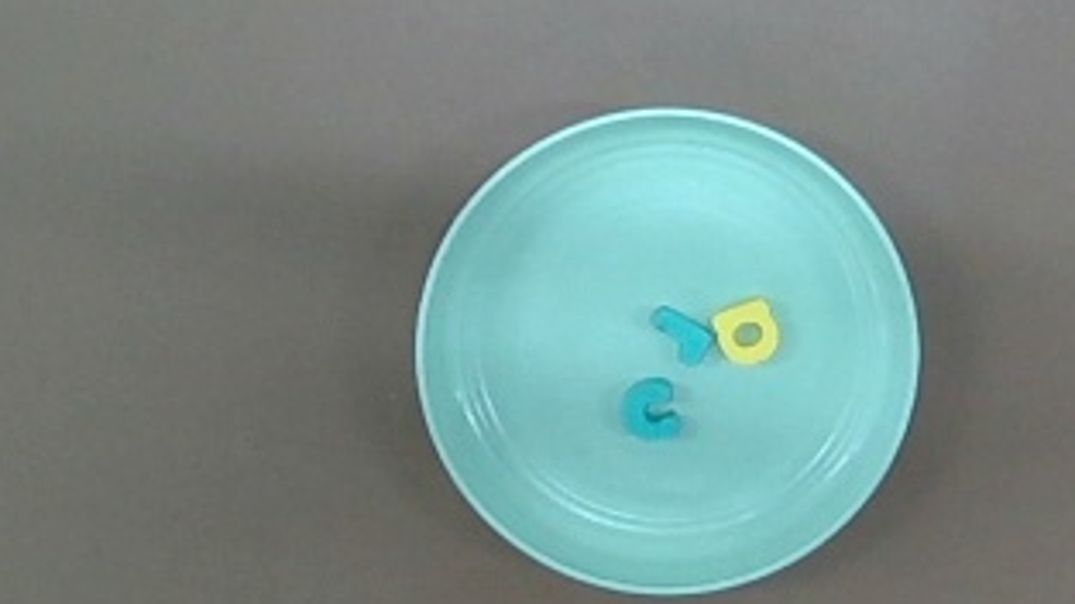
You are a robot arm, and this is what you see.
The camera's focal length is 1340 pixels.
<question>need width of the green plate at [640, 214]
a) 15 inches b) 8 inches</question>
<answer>b) 8 inches</answer>
